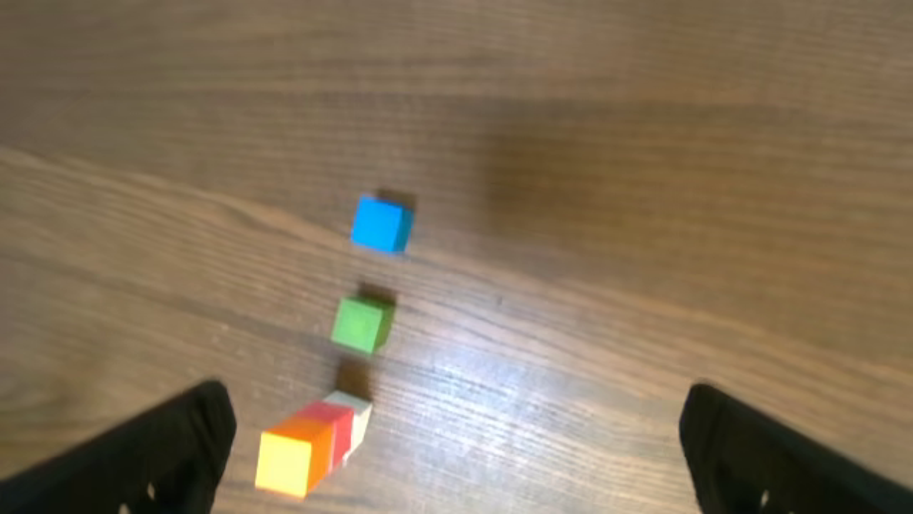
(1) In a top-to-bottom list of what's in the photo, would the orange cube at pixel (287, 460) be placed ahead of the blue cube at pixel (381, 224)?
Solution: no
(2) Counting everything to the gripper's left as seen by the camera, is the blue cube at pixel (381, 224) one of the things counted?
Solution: yes
